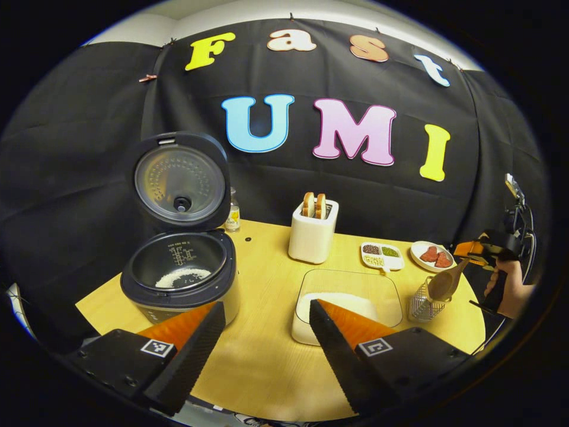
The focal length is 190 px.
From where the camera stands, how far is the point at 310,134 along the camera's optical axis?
729mm

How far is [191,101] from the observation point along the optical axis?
733 millimetres

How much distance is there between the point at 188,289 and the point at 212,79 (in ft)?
3.36

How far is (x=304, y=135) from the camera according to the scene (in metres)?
0.73

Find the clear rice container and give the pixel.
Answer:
(349, 296)

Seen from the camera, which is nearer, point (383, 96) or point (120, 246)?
point (383, 96)

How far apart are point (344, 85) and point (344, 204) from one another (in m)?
0.62

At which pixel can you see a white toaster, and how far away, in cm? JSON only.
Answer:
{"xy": [312, 233], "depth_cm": 54.0}

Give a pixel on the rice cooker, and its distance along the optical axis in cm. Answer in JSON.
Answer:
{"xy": [178, 279], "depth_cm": 38.7}

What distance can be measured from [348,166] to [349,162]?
0.057ft

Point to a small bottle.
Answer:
(232,216)

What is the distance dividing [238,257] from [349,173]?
58.0cm

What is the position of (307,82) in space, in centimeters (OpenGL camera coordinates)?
(11.9, 65.0, -63.6)

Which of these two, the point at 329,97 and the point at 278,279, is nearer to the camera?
the point at 278,279

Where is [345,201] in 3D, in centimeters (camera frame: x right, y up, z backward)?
(26.6, 6.0, -79.8)

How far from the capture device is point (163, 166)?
320 millimetres

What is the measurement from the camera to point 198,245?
42.2 cm

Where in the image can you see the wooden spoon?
[441,284]

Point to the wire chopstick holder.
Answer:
(421, 305)

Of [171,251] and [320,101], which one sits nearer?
[171,251]

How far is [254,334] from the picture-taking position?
32.0 cm

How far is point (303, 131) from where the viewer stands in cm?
72.9

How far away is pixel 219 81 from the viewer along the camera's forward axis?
0.68 meters
